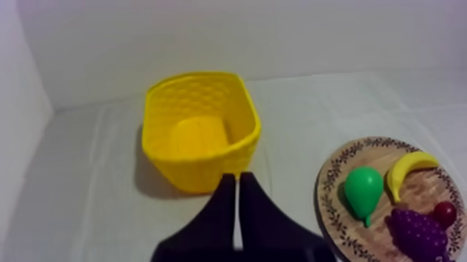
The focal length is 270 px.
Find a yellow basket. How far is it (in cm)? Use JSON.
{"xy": [201, 127], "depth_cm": 59.0}
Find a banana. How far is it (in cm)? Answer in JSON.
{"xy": [415, 160], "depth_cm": 44.7}
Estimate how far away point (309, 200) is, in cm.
45.1
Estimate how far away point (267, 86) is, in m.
0.725
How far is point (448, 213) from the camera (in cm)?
34.0
